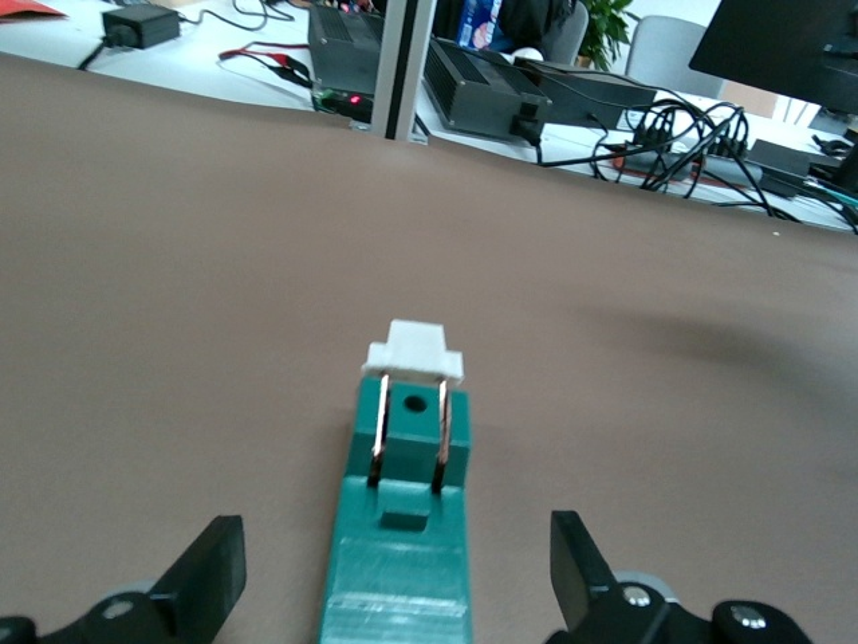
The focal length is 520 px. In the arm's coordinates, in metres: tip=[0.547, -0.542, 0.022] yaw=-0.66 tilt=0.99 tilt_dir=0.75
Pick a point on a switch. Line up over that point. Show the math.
Switch: at (402, 550)
Going straight down, the gripper lands at: (400, 524)
Error right in the picture ~ 0.001 m
Error up in the picture ~ -0.011 m
Picture right, in the arm's axes = (cos(yaw), sin(yaw)) = (cos(-0.66), sin(-0.66)) = (0.790, -0.613)
Picture up, in the arm's axes = (-sin(yaw), cos(yaw)) = (0.613, 0.790)
Move = error right * picture right + error up * picture up = 0.001 * (0.790, -0.613) + (-0.011) * (0.613, 0.790) = (-0.006, -0.009) m
Goal = tip + move = (0.547, -0.542) + (-0.006, -0.009) = (0.541, -0.551) m
Distance to move = sqrt((-0.006)**2 + (-0.009)**2) = 0.011 m
Already lined up (within 0.02 m)? 0.011 < 0.02, so yes
